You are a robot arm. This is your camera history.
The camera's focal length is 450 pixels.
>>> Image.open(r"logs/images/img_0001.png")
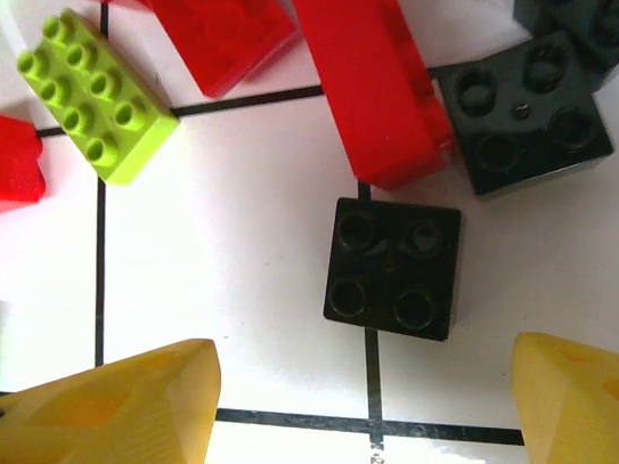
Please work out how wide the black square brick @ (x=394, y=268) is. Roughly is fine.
3 centimetres.
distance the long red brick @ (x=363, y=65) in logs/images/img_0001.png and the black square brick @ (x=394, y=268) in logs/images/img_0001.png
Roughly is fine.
5 centimetres.
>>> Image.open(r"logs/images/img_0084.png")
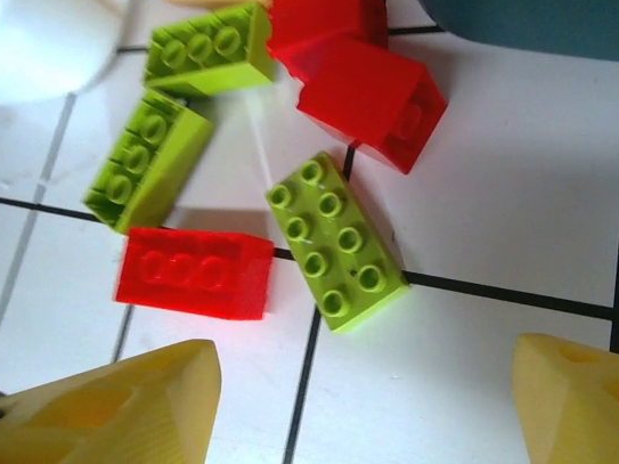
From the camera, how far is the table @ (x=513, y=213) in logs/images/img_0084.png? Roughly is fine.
15 centimetres.
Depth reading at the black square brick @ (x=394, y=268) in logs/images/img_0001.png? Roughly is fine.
11 centimetres.
